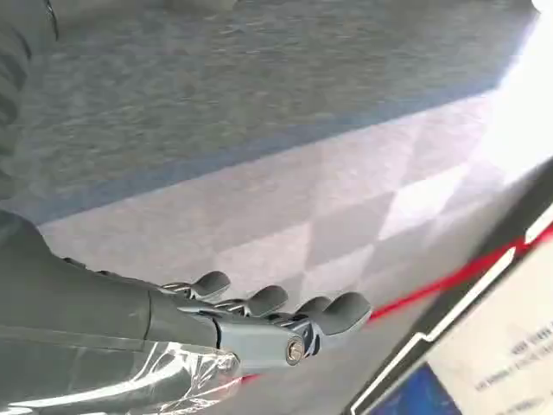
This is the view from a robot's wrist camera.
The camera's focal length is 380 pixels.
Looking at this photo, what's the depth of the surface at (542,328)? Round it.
About 328 centimetres from the camera.
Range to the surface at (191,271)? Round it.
The camera is 170 centimetres from the surface at (191,271).
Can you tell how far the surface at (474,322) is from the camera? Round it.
Close to 392 centimetres.
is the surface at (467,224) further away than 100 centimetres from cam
Yep
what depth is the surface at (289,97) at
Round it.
I'd say 123 centimetres.
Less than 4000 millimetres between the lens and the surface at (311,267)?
Yep
